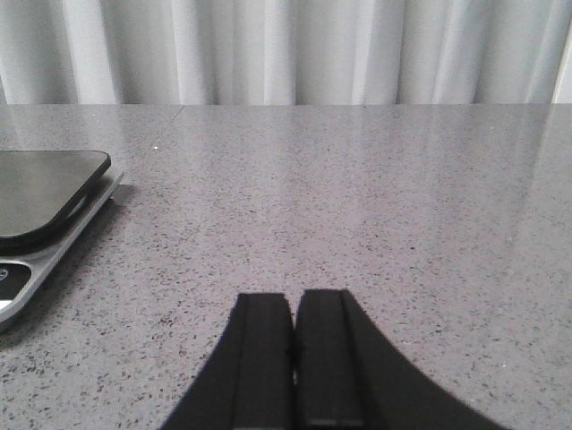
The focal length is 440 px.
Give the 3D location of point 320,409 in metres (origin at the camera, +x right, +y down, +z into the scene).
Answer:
(0.006, 0.031, 0.072)

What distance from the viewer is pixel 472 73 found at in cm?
66.9

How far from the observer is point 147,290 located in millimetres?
267

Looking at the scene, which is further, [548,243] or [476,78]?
[476,78]

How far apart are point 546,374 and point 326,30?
573 mm

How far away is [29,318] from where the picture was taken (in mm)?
245

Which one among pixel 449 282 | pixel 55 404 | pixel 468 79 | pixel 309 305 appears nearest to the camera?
pixel 309 305

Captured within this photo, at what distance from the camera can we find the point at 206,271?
284mm

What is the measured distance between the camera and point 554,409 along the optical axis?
0.635ft

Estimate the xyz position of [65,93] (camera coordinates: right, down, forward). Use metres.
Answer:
(-0.348, -0.192, 0.696)

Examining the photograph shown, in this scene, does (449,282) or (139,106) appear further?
(139,106)

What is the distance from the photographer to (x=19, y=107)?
653 millimetres

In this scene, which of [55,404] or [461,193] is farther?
[461,193]

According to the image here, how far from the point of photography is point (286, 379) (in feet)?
0.25

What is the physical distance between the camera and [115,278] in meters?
0.28

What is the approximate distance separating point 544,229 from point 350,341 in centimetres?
30.5

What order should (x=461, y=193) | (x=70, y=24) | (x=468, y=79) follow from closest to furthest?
(x=461, y=193)
(x=70, y=24)
(x=468, y=79)

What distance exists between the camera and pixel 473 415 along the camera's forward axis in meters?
0.06

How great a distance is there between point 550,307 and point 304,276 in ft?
0.46

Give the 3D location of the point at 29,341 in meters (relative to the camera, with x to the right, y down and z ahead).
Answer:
(-0.132, 0.065, 0.229)

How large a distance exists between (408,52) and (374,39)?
0.06m

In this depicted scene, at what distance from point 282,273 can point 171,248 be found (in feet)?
0.27

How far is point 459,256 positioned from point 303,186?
15.3cm
